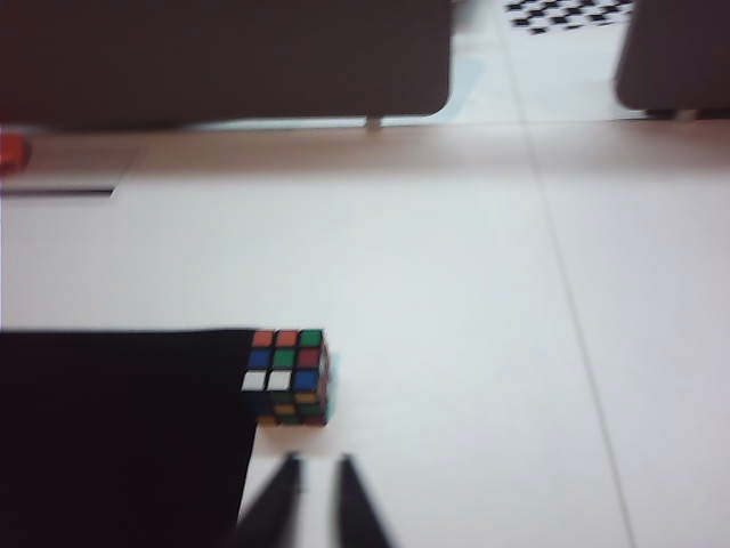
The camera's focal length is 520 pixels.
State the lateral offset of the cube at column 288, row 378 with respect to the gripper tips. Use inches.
Left: 2.3 inches.
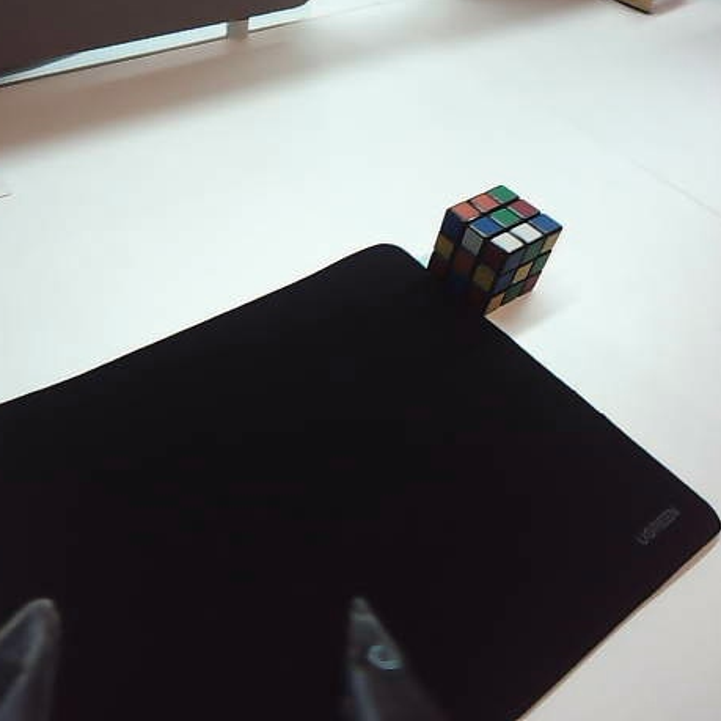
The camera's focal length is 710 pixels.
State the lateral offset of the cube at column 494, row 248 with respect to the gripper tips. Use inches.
Right: 6.1 inches.
